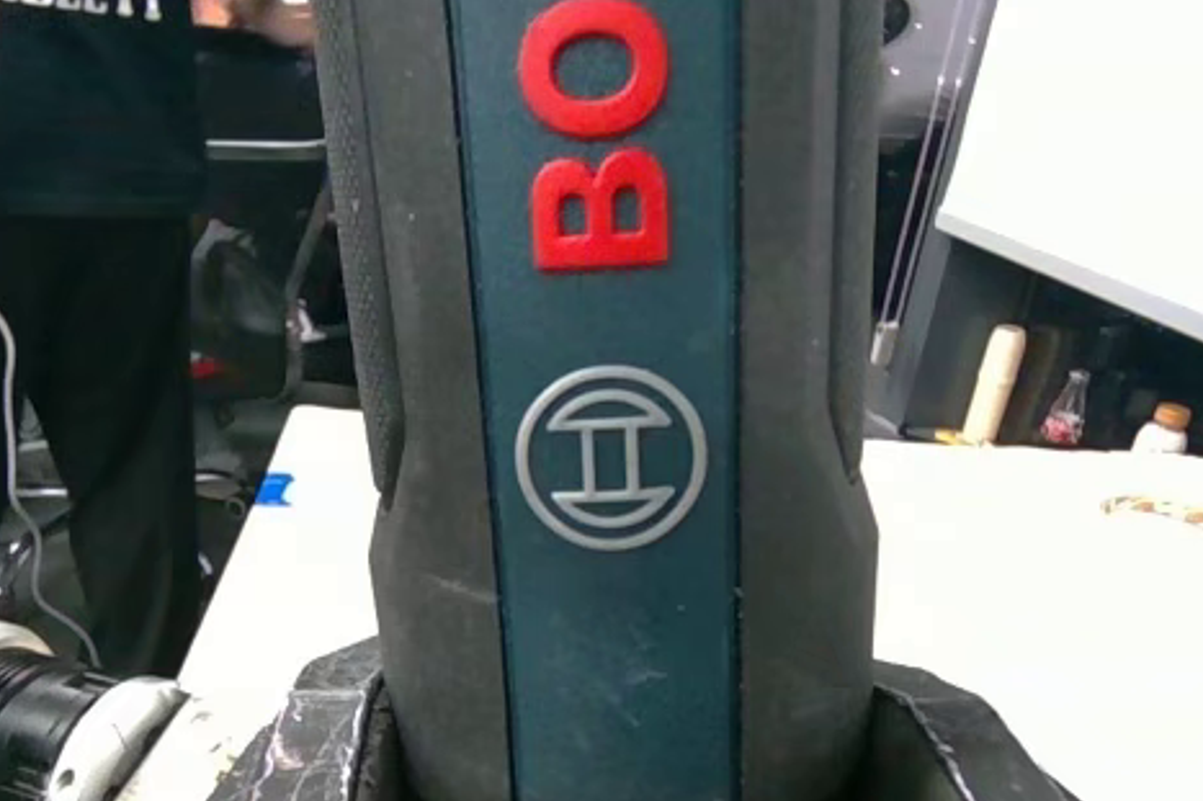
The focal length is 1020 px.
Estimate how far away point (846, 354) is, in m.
0.066
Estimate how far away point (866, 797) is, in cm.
7.9
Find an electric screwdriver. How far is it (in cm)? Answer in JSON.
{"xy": [604, 150], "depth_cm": 5.9}
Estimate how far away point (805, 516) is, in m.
0.065
